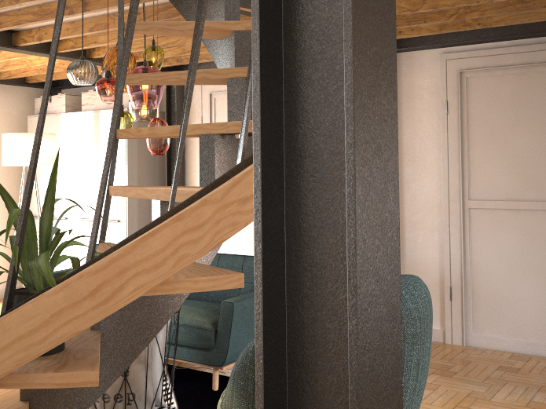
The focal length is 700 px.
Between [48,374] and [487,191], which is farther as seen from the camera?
[487,191]

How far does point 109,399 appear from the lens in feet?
12.3

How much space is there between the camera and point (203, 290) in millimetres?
1902

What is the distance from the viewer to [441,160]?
5684 mm

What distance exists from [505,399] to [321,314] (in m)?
3.87

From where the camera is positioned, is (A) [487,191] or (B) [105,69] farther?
(A) [487,191]

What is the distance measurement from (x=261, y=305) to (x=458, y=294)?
503cm

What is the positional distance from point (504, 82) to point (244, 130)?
154 inches

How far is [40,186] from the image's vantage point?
739cm

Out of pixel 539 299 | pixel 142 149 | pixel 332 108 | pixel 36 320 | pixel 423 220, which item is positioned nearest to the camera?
pixel 332 108

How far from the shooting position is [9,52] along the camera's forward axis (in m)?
5.89

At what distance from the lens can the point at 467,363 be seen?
5.15m

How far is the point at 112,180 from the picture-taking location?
2.78 metres

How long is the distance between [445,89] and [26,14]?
3243 millimetres

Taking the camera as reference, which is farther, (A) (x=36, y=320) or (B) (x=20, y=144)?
(B) (x=20, y=144)

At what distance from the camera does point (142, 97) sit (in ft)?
12.9

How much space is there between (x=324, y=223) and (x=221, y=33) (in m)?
2.20

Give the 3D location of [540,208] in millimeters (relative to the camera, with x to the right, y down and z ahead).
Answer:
(1962, 21, 5305)

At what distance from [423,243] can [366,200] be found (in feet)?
16.8

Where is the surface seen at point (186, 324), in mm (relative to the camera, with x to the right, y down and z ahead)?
(-556, 767, 4507)

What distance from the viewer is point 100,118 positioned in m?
6.88

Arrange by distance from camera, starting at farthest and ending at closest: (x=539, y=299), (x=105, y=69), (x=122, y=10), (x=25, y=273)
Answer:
(x=539, y=299) > (x=105, y=69) > (x=122, y=10) > (x=25, y=273)

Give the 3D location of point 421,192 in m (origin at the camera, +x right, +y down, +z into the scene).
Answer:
(1.21, -0.10, 5.78)
